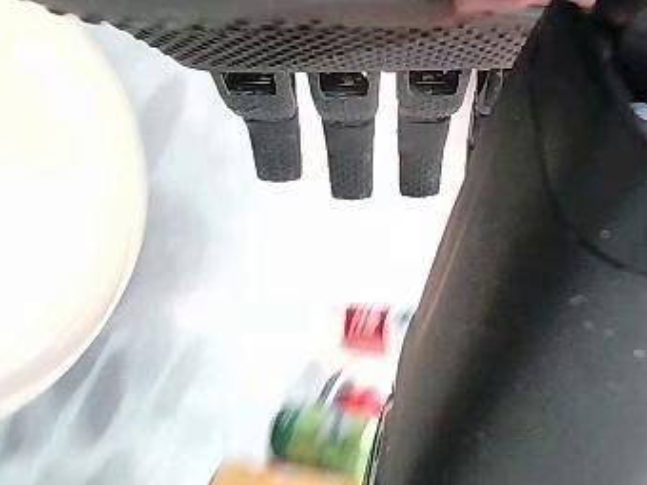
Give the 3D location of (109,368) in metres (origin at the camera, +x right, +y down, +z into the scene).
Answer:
(-0.134, 0.079, 0.380)

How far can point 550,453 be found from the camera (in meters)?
0.06

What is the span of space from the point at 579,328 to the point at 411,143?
0.13 m

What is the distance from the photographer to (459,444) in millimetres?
67

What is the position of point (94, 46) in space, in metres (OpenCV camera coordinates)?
(-0.115, -0.099, 0.304)

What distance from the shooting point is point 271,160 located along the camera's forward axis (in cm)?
17.5

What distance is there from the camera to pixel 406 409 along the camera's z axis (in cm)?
7.6

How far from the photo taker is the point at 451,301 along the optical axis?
0.06 metres

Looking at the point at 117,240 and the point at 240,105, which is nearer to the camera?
the point at 240,105

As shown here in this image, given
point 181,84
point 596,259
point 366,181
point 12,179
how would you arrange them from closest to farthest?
point 596,259 < point 366,181 < point 12,179 < point 181,84

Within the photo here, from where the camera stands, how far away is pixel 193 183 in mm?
427

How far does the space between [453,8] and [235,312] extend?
0.43m

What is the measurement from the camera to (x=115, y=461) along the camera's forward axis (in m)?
0.39

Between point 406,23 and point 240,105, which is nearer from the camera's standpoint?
point 406,23

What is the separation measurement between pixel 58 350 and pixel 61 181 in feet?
0.28

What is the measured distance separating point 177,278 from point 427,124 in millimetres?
295

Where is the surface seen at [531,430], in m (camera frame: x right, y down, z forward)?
(0.023, 0.021, 0.062)

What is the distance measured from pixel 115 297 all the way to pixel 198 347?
0.12 metres

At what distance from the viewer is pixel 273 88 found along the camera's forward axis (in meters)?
0.13

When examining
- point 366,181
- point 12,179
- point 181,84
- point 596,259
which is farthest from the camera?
point 181,84

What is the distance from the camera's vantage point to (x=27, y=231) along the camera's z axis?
29.1cm

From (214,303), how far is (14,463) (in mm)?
164
